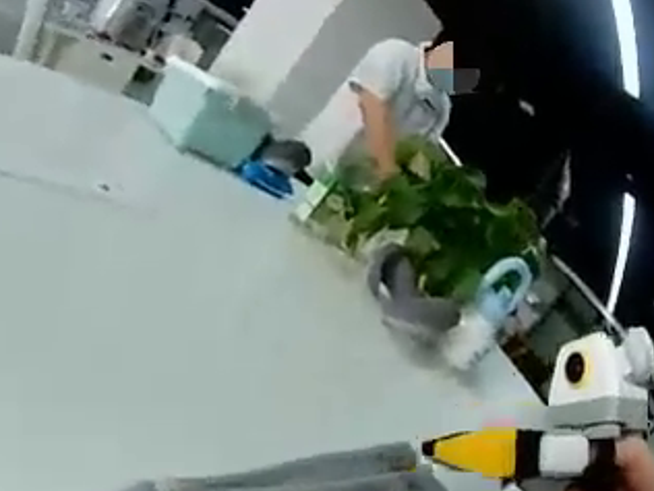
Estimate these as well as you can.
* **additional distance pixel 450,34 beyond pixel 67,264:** 3.512 m
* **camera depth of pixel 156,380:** 0.201 m
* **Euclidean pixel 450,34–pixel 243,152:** 3.769 m
